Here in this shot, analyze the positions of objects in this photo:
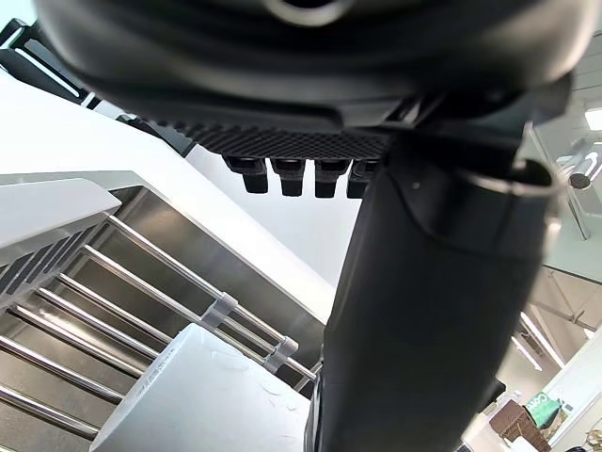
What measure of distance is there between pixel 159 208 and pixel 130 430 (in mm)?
296

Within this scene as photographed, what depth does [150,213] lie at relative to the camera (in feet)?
1.17

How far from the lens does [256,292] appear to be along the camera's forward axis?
41.3cm

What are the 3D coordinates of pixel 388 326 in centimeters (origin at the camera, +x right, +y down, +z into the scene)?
(1.4, 1.7, 5.5)

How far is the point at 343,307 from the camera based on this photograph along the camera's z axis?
63 millimetres

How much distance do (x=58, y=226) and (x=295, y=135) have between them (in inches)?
7.41

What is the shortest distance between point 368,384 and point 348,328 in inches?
0.47

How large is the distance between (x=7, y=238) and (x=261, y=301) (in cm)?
30.4

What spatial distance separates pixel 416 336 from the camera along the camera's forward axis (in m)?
0.05

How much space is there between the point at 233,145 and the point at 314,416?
8.4cm

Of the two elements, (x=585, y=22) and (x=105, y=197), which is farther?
(x=105, y=197)

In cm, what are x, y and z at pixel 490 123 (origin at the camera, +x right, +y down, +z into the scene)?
(2.8, -1.9, 4.6)

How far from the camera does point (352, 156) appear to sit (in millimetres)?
74

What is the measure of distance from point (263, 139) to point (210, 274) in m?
0.35

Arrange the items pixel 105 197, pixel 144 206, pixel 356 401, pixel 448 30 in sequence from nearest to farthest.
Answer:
pixel 448 30, pixel 356 401, pixel 105 197, pixel 144 206

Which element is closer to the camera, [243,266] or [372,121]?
[372,121]

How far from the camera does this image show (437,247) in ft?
0.16

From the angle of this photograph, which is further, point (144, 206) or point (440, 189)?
point (144, 206)

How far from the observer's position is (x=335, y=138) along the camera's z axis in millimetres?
63

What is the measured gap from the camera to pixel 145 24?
3.7 cm

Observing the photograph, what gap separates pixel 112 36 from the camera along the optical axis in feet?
0.12

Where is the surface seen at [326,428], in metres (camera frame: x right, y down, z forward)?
(0.003, 0.048, 0.071)

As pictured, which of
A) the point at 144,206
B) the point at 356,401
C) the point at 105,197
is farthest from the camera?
the point at 144,206
